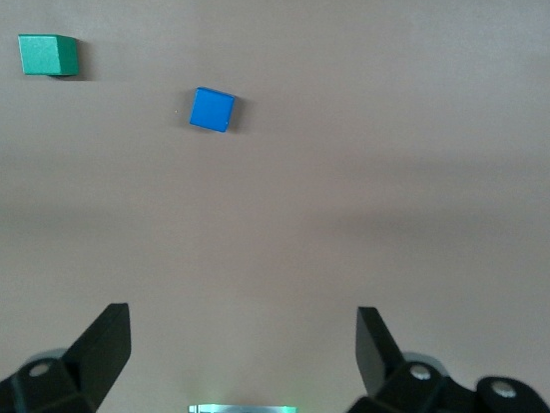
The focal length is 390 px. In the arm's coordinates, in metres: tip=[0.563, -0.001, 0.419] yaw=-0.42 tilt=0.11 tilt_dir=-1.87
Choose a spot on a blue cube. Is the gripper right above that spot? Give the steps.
Blue cube: pixel (213, 110)
Spot straight below the gripper: (259, 152)
Gap right in the picture ~ -0.058 m
Gap up in the picture ~ 0.065 m
Picture right, in the arm's axes = (cos(yaw), sin(yaw)) = (cos(-0.42), sin(-0.42)) = (0.913, -0.408)
Picture up, in the arm's axes = (-sin(yaw), cos(yaw)) = (0.408, 0.913)
Move = gap right * picture right + gap up * picture up = -0.058 * (0.913, -0.408) + 0.065 * (0.408, 0.913) = (-0.026, 0.083) m
Target = tip + move = (0.563, -0.001) + (-0.026, 0.083) = (0.537, 0.082) m
Length of the move = sqrt((-0.026)**2 + 0.083**2) = 0.087 m
Lined up (within 0.02 m)? 0.087 >= 0.02, so no
